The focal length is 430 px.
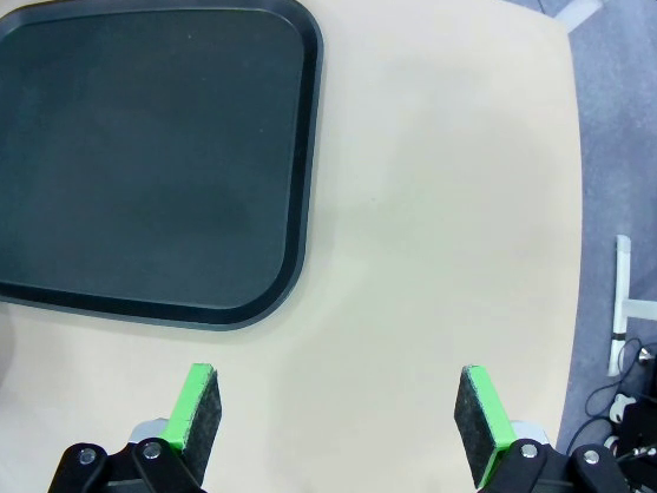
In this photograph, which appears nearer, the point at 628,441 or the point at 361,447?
the point at 361,447

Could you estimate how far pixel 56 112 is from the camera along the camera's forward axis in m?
0.29

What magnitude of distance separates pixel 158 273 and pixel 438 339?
8.48 inches

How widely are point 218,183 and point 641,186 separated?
1.59 metres

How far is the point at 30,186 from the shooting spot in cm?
29.0

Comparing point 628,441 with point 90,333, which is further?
point 628,441

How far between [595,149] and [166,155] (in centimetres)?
145.5

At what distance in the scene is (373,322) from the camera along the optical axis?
311 millimetres

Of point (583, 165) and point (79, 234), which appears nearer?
point (79, 234)

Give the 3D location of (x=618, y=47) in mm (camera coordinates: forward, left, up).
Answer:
(1310, -1168, 814)

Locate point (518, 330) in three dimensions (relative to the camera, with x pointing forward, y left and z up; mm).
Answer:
(321, -155, -69)

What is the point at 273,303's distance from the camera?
293mm

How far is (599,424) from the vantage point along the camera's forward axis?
122.3cm

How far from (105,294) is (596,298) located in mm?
1442

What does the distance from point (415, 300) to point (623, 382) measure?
1.44m

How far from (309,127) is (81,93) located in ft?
0.64

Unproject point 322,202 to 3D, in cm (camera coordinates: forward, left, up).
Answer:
(31.3, 0.4, 3.3)

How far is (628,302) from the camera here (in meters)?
1.20

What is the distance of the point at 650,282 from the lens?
1266 millimetres

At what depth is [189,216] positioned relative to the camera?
300mm

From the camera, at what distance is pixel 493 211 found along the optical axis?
0.32 m
